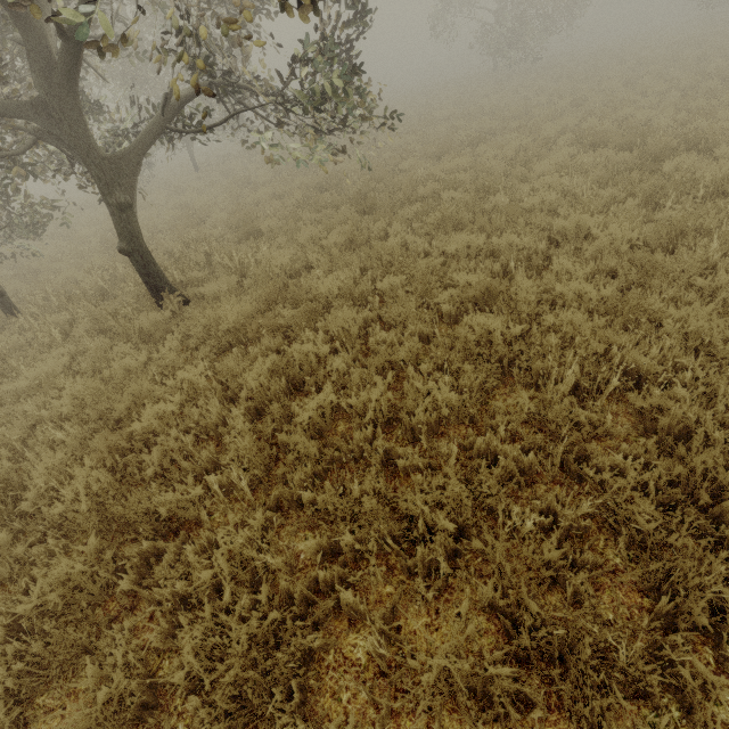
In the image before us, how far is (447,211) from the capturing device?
6.90m

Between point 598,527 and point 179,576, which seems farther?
point 179,576

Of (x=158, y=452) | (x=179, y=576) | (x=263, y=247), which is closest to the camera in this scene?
(x=179, y=576)

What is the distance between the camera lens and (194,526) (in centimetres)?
363

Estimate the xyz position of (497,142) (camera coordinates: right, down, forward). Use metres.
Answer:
(3.90, -6.51, 10.70)

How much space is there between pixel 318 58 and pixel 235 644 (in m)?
7.62

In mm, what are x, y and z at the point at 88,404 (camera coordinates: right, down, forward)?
(-3558, 521, 4695)

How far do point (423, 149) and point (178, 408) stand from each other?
12.7m

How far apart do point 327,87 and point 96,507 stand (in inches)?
267

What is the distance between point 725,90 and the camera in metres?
9.99

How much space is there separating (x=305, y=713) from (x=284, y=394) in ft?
9.96

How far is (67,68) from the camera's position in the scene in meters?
4.74

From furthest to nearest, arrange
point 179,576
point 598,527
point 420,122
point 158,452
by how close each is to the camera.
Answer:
point 420,122 > point 158,452 > point 179,576 > point 598,527

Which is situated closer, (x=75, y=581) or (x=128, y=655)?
(x=128, y=655)

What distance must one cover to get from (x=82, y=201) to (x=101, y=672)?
26892mm

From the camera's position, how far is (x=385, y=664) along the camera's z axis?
2432 mm

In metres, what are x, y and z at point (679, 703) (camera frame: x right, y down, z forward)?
(1.79, 1.92, 2.07)

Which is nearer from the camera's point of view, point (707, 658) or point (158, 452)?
point (707, 658)

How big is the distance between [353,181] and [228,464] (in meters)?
11.0

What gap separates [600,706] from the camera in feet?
6.40

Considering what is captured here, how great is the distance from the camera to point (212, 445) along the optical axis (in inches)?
159

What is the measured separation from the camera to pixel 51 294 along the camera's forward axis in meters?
8.01

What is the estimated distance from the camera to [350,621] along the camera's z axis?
2.72 meters
